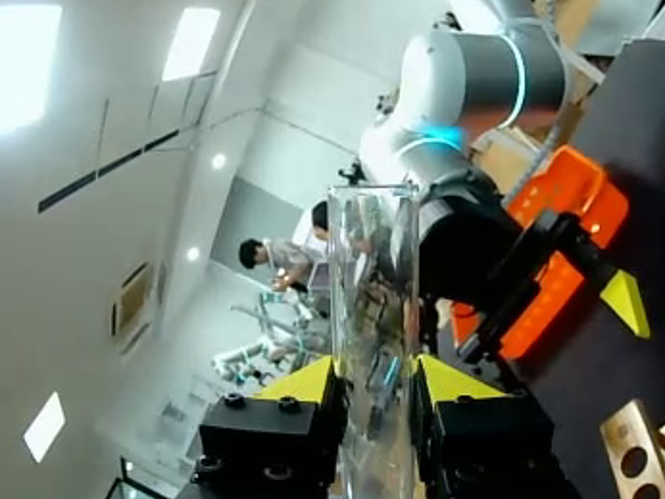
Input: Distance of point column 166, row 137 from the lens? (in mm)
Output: about 3257 millimeters
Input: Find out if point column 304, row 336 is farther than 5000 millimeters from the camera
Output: no
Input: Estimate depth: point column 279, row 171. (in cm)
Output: about 565.1 centimeters
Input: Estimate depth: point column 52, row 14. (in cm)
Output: about 127.2 centimeters
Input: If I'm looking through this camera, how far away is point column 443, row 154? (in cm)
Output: about 36.9 centimeters
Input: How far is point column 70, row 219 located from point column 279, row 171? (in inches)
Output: about 141.5 inches
